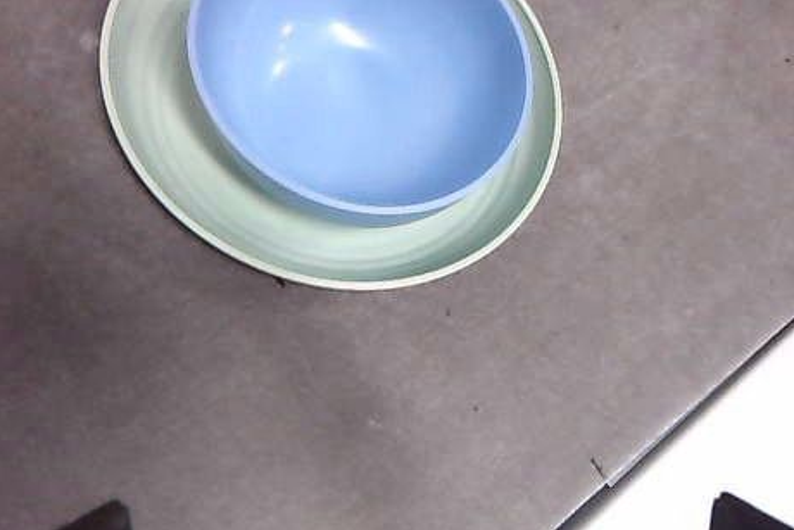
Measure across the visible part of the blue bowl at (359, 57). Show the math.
Actual span ≈ 14.2 cm
Edges: (192, 69), (530, 69)
Apparent span = 530 − 192 = 338 px
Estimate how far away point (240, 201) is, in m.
0.34
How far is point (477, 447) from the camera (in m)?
0.33
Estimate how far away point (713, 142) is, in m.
0.41
